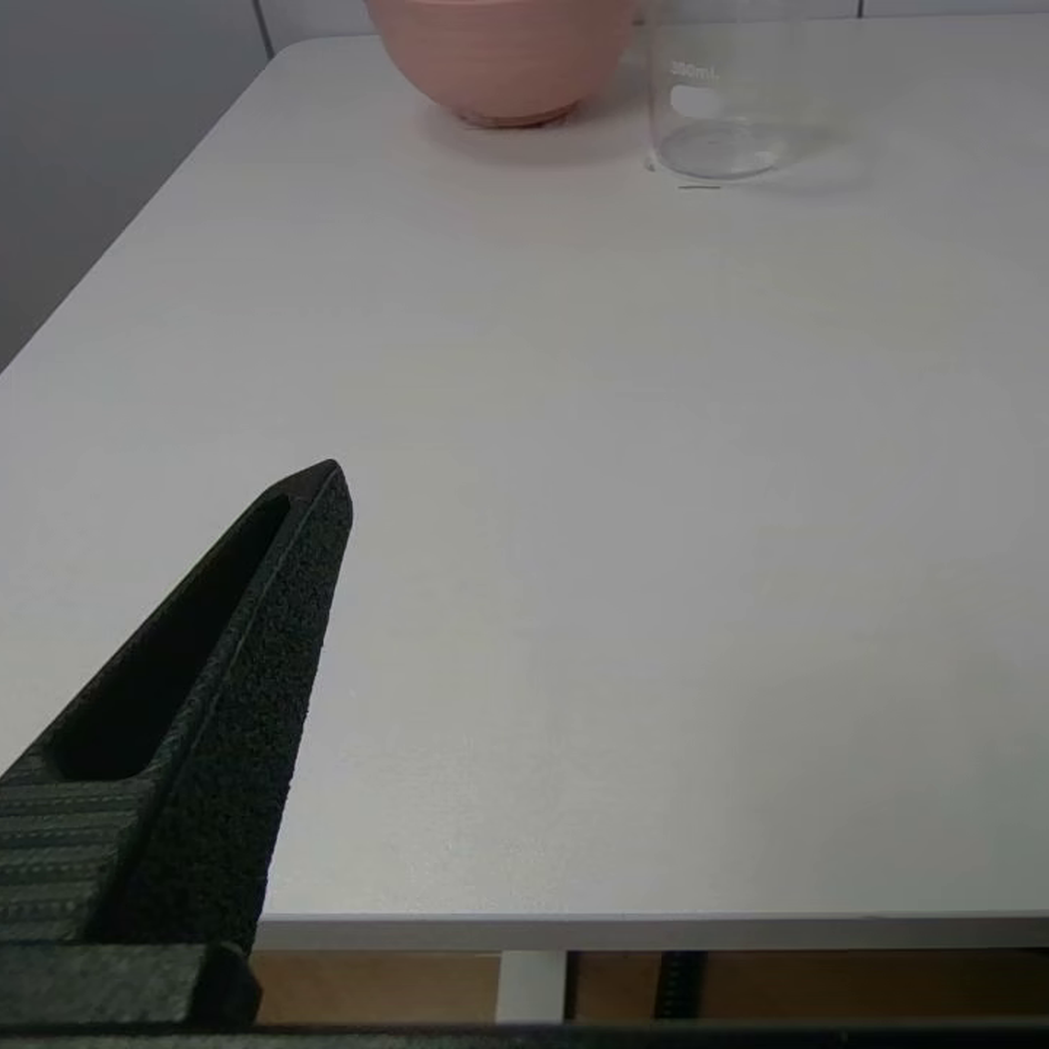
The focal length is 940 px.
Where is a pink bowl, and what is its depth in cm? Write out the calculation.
Position in the image: (509, 60)
Opposite edges: (395, 63), (617, 63)
Size in the image = 617 - 395 = 222 px
Physical size ≈ 11.4 cm
Distance from the camera = focal length × physical size / size in the image = 940 × 11.4 / 222 = 48.3 cm
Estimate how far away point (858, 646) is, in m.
0.26
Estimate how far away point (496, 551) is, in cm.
28.7
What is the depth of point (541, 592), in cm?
27.5
